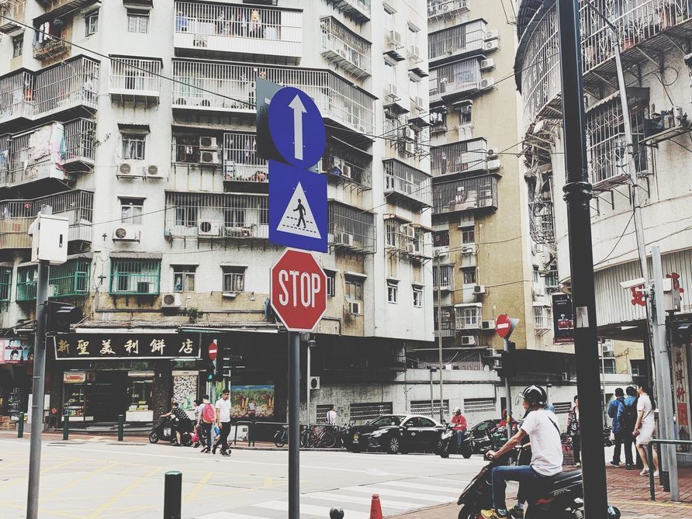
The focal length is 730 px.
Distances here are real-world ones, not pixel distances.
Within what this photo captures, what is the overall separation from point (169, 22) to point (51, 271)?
464 inches

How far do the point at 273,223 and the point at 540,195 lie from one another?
63.3 ft

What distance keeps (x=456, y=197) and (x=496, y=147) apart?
3.97 meters

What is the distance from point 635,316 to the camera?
16881mm

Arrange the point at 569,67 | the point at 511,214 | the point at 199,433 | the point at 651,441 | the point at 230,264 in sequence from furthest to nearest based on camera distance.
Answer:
the point at 511,214 → the point at 230,264 → the point at 199,433 → the point at 651,441 → the point at 569,67

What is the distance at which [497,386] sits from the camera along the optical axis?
44465 mm

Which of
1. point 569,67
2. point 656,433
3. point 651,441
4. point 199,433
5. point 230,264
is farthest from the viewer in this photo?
point 230,264

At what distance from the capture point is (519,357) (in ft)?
43.0

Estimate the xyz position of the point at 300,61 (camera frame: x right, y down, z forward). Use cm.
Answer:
(-199, -868, 3216)

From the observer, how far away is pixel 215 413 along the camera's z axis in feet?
70.2

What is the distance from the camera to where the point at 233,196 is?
30.9 m

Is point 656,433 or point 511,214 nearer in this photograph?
point 656,433

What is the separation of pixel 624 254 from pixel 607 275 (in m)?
1.65

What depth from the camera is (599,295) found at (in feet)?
62.1

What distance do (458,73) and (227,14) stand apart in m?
19.6

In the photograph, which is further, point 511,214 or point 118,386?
point 511,214

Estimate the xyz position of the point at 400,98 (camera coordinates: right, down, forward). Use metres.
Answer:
(2.83, -8.35, 37.91)

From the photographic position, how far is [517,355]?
517 inches

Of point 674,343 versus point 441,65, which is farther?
point 441,65

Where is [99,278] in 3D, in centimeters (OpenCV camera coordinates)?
(-998, 76, 2954)

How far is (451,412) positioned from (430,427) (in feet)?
51.8

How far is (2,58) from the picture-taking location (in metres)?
35.1

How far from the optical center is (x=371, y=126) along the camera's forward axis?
34.8m
